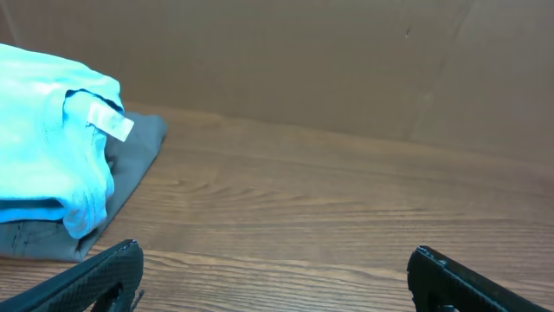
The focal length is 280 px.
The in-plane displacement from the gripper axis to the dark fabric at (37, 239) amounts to 21cm left and 10cm down.
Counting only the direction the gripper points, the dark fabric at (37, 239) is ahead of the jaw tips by 12cm.
